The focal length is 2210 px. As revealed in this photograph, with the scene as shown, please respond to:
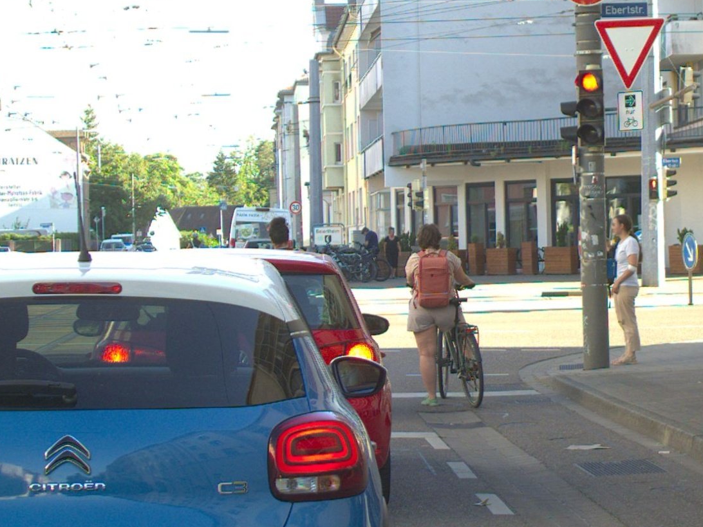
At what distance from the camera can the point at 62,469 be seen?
551cm

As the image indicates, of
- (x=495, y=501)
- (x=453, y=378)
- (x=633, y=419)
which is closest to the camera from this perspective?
(x=495, y=501)

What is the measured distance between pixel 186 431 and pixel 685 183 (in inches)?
2100

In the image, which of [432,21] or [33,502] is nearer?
[33,502]

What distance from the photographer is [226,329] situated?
235 inches

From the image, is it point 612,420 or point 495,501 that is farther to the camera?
point 612,420

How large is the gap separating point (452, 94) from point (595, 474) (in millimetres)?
59822

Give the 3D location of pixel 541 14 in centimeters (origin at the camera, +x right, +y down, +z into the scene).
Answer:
(639, -832, 7399)

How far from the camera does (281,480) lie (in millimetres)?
5749

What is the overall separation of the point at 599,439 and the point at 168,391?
1126 cm

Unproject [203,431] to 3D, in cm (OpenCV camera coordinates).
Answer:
(-38, 43, 572)

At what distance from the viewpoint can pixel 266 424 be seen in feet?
18.8

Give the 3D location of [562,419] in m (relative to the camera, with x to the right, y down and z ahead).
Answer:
(1.79, 1.31, 18.71)

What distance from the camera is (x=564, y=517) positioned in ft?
40.8

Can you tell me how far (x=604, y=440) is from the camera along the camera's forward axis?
16562 mm

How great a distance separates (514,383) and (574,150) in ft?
143

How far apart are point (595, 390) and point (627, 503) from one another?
770 cm

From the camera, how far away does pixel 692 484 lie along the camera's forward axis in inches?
530

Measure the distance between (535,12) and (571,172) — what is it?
261 inches

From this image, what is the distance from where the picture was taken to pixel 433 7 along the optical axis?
7404cm

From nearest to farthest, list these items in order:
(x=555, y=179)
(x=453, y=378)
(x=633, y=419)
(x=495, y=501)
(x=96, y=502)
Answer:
(x=96, y=502) → (x=495, y=501) → (x=633, y=419) → (x=453, y=378) → (x=555, y=179)

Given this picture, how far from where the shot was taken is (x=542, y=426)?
1799cm

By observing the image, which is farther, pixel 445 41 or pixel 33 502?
pixel 445 41
